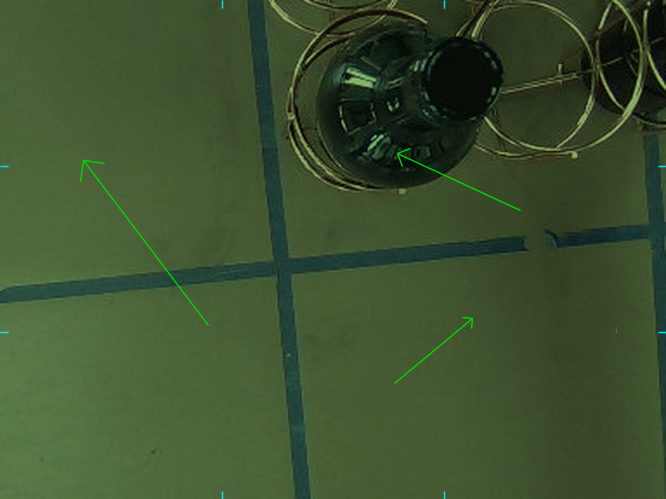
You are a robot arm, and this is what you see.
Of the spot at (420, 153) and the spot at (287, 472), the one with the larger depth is the spot at (287, 472).
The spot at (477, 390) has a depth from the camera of 0.522 metres.
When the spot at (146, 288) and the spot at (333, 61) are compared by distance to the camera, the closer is the spot at (333, 61).
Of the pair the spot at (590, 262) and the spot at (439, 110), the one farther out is the spot at (590, 262).
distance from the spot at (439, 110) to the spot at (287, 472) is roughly 0.329 metres
